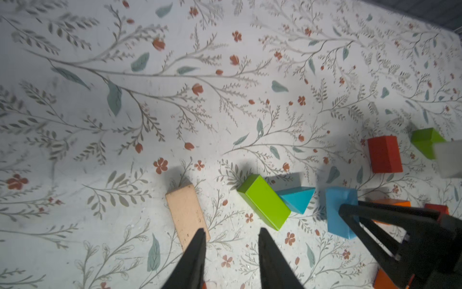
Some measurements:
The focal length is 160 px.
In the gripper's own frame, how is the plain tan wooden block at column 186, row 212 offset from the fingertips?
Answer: Go 0.045 metres to the left, 0.044 metres down and 0.056 metres forward.
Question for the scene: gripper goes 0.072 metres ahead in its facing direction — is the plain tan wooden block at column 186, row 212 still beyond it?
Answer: no
